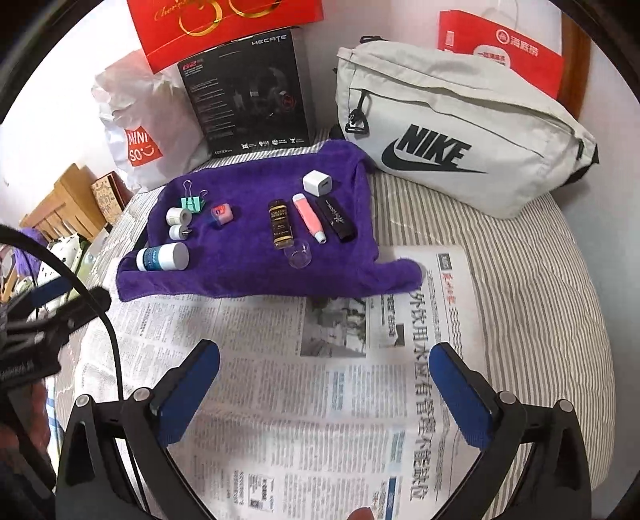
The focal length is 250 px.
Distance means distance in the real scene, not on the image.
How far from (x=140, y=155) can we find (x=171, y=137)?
0.070 meters

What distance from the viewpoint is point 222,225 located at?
320 millimetres

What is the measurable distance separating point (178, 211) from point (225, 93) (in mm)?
225

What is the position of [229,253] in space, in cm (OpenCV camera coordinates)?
(-11.9, -2.3, 29.0)

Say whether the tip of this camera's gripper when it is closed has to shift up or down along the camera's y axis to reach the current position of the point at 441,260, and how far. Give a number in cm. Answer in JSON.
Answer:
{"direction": "up", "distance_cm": 4.9}

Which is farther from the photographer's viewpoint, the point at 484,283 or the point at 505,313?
the point at 484,283

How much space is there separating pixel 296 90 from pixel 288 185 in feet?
0.556

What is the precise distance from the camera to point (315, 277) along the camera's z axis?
224mm

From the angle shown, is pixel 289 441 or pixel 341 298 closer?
pixel 289 441

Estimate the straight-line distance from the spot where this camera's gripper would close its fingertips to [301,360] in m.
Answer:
0.101

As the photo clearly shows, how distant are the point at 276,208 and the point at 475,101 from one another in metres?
0.295

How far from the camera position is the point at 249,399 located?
7.76 inches

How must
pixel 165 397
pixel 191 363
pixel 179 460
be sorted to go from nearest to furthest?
1. pixel 165 397
2. pixel 191 363
3. pixel 179 460

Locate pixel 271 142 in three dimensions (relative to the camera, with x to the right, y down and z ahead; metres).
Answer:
(-0.103, -0.246, 0.413)

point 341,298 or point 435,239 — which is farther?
point 435,239

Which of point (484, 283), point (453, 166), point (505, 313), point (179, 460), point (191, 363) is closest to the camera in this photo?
point (191, 363)

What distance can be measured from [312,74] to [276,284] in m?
0.401

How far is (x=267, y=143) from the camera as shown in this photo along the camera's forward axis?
41.5 cm

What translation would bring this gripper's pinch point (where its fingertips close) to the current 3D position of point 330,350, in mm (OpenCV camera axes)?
(3, 36, 90)

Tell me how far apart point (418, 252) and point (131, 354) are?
37.4cm

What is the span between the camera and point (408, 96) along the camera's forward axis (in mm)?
242

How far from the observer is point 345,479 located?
0.492ft

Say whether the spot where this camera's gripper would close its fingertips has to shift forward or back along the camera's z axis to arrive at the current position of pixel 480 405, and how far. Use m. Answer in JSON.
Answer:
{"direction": "back", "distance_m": 0.069}

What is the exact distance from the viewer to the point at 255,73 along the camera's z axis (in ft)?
0.950

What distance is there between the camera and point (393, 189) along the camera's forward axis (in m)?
0.329

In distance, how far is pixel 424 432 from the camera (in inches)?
6.37

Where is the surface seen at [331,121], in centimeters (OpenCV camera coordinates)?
(1.2, -31.4, 44.3)
